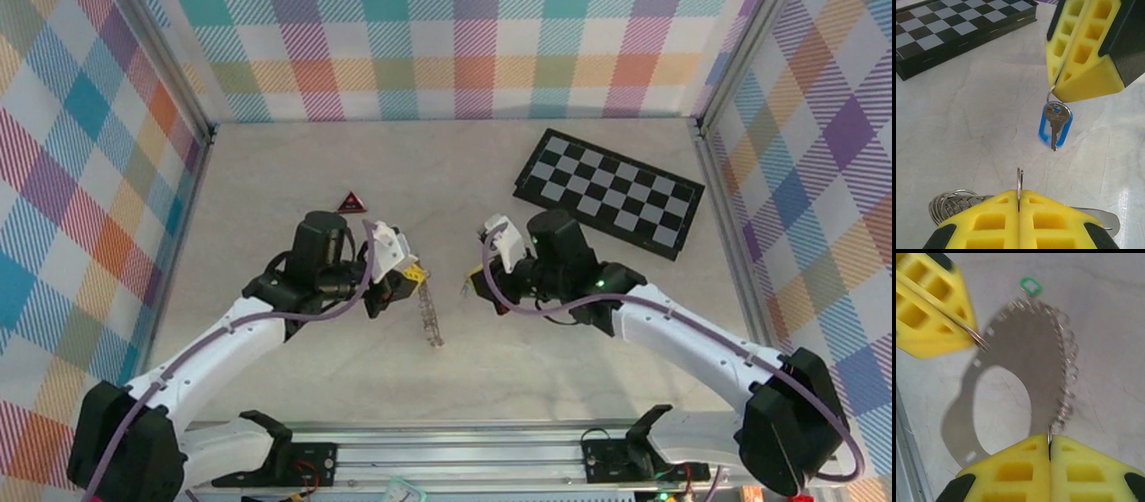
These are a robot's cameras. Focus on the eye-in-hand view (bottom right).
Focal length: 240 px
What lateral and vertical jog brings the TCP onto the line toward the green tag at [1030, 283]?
The move is 28 millimeters to the left and 6 millimeters up.
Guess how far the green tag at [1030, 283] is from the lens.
About 398 millimeters from the camera.
